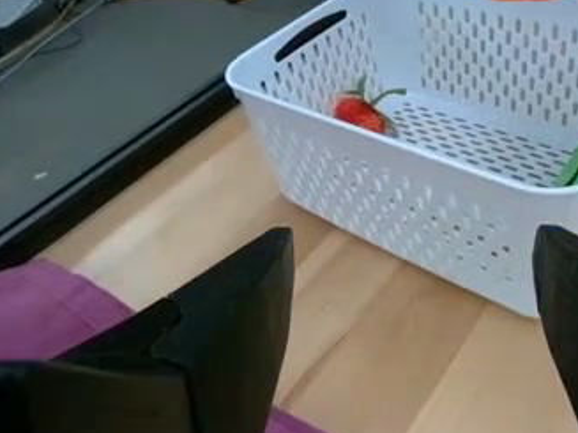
[request] By how much should the gripper move forward to bring its tips level with the strawberry at 361,110? Roughly is fine.
[reply] About 24 centimetres.
